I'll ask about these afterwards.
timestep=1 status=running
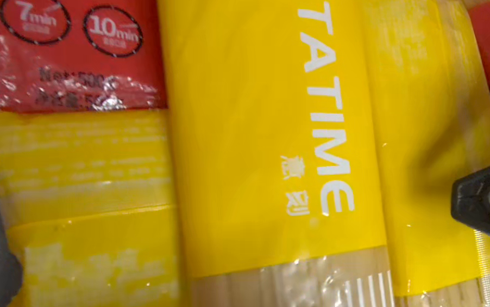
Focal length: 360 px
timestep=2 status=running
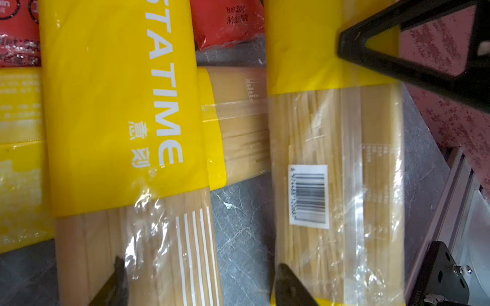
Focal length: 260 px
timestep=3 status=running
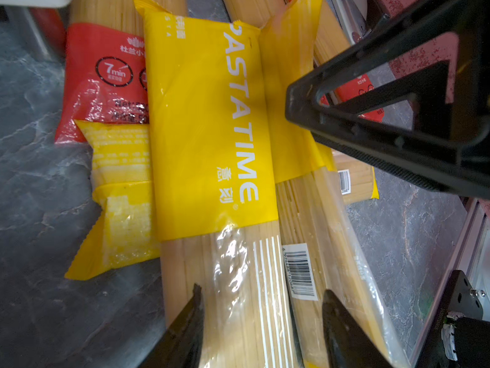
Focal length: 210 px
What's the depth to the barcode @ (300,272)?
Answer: Around 151 millimetres
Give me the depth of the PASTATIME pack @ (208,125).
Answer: Around 140 millimetres
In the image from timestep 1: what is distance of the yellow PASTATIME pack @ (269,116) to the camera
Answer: Around 137 millimetres
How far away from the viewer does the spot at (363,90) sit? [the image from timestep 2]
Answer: Around 174 millimetres
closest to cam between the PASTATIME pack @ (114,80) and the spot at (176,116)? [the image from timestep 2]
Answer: The PASTATIME pack @ (114,80)
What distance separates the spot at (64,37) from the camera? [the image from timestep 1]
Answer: Around 169 millimetres
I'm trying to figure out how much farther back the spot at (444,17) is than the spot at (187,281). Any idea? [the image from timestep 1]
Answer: Around 44 millimetres
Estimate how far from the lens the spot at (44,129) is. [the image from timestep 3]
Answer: Around 151 millimetres
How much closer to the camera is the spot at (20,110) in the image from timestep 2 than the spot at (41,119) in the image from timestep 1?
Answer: 45 millimetres
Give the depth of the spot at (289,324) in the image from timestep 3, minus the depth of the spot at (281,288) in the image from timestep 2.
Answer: 56 millimetres
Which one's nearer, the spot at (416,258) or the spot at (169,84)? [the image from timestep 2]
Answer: The spot at (169,84)
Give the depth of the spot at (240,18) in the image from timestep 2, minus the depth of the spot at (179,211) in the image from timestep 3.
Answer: 96 millimetres
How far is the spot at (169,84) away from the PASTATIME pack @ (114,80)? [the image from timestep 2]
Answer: Around 29 millimetres
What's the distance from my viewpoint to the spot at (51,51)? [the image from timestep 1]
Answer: Around 166 millimetres
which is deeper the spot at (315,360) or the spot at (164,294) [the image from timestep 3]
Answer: The spot at (315,360)
